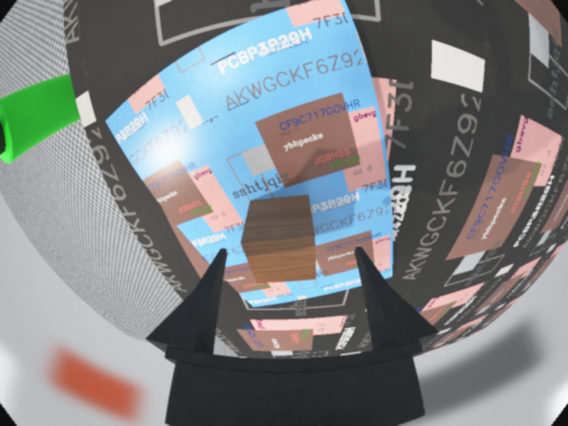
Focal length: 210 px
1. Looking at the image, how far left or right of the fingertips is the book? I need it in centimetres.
left: 1.4
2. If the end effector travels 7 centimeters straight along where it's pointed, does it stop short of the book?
Nope.
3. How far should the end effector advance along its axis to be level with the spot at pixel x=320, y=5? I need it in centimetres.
3.5
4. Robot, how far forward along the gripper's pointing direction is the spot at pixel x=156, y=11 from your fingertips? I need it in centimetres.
4.5
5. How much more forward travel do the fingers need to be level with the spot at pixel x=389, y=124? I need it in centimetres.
4.4
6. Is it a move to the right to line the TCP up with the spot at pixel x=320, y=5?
Yep.
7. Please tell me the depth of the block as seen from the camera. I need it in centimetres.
11.3
